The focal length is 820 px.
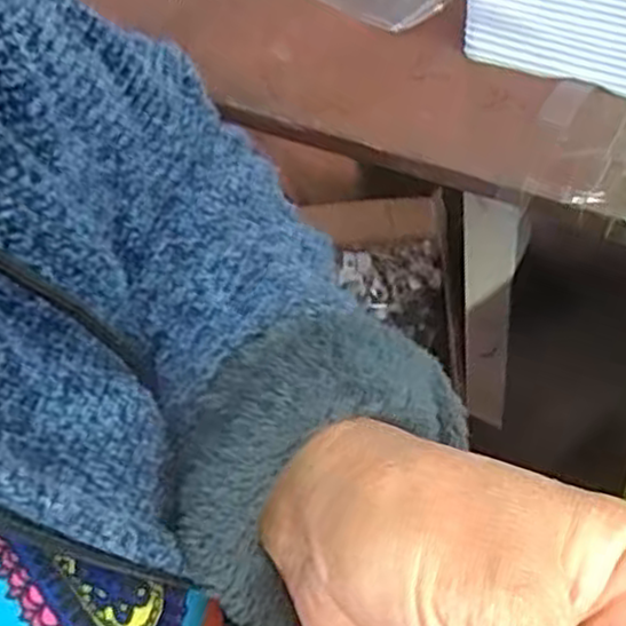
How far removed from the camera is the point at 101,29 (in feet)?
1.01

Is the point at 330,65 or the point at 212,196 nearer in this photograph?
the point at 212,196

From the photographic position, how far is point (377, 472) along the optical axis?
0.659 feet

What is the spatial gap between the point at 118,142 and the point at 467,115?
9.76 inches

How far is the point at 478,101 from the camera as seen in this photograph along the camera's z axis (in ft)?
1.57

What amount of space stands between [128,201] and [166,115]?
39 millimetres

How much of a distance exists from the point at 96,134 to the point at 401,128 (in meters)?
0.23

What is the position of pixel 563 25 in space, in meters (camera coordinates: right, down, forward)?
(0.141, -0.161, 0.447)

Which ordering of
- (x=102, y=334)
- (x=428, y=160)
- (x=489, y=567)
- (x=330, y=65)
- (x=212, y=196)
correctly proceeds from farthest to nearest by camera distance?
(x=330, y=65) > (x=428, y=160) > (x=212, y=196) > (x=102, y=334) > (x=489, y=567)

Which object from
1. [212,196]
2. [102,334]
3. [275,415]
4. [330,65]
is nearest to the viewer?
[275,415]

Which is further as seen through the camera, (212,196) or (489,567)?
(212,196)

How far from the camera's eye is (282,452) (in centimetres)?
21.1

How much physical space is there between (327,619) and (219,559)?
34 millimetres

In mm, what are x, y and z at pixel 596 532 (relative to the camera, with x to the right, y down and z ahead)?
(68, 53, 188)

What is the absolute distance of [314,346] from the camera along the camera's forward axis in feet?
0.75

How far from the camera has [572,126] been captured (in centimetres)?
45.2

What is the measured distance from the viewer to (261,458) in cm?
21.0

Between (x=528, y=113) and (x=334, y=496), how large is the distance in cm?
33.2

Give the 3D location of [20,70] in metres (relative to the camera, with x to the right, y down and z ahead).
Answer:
(-0.076, -0.065, 0.243)

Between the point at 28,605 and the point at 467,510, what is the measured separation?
11.4 cm

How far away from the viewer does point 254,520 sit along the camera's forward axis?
220mm

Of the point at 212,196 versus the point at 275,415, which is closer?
the point at 275,415

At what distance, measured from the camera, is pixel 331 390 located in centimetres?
21.5
